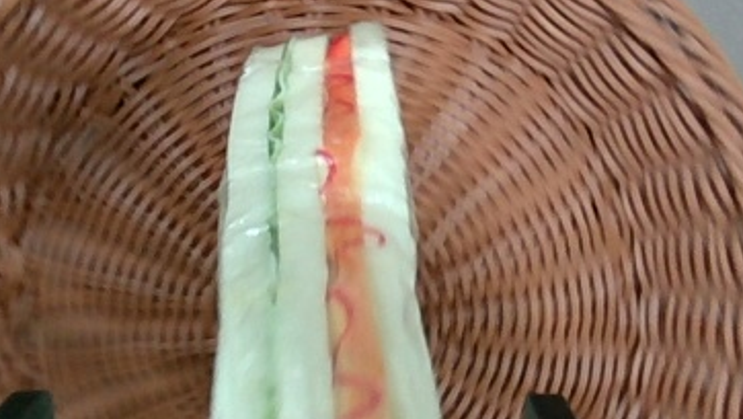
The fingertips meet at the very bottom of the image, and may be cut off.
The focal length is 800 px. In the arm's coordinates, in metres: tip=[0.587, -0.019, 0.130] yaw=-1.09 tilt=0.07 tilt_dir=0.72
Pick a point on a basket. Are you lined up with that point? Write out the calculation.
Basket: pixel (27, 233)
Where the gripper would land: (296, 400)
Offset right in the image ≈ -0.104 m
Offset up in the image ≈ 0.013 m
Image right, in the arm's axes = (cos(yaw), sin(yaw)) = (cos(-1.09), sin(-1.09)) = (0.462, -0.887)
Image up, in the arm's axes = (-sin(yaw), cos(yaw)) = (0.887, 0.462)
Move = offset right * image right + offset up * image up = -0.104 * (0.462, -0.887) + 0.013 * (0.887, 0.462) = (-0.037, 0.098) m
Goal = tip + move = (0.587, -0.019) + (-0.037, 0.098) = (0.550, 0.079) m
Length of the move = sqrt((-0.037)^2 + 0.098^2) = 0.105 m
Lined up (within 0.02 m)? 0.105 >= 0.02, so no
